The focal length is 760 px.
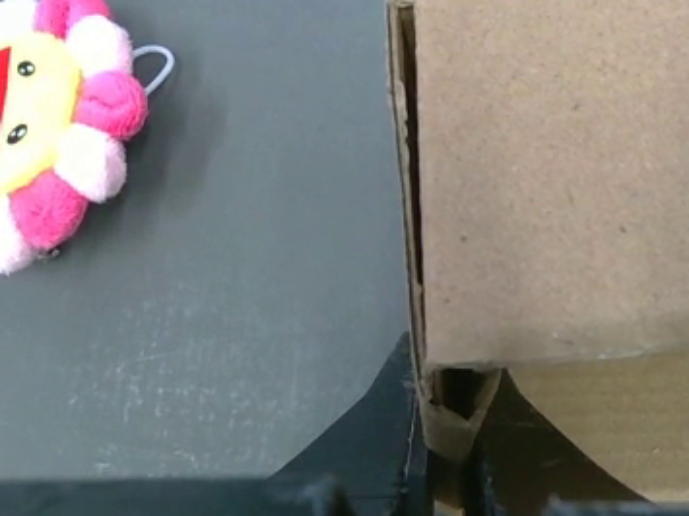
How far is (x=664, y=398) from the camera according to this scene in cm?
14.4

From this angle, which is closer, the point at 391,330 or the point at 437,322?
the point at 437,322

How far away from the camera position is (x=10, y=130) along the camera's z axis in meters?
0.174

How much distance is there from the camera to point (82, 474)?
7.05 inches

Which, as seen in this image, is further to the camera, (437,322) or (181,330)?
(181,330)

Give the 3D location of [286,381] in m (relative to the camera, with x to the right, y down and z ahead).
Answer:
(-0.013, 0.028, 0.174)

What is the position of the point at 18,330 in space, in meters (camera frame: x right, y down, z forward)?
(-0.076, 0.017, 0.189)

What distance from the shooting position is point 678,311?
2.62 inches

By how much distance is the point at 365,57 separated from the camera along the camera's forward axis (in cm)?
18.6

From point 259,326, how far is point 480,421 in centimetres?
9.1

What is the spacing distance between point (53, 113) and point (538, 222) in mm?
131

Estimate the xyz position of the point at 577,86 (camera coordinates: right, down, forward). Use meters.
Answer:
(0.025, -0.018, 0.077)

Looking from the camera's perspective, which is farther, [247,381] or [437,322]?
[247,381]

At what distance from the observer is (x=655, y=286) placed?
68 mm

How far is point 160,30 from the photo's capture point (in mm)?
198

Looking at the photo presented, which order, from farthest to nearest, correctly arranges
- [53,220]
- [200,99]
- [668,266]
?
1. [200,99]
2. [53,220]
3. [668,266]

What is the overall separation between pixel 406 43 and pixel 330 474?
0.049m

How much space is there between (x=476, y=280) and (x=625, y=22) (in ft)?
0.109

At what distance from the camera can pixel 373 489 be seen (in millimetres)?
76

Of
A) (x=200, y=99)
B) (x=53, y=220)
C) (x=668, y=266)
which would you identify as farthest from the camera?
(x=200, y=99)

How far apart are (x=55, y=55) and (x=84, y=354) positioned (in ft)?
0.223

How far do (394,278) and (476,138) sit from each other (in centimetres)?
9.7

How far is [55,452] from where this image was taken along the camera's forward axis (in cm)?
18.1
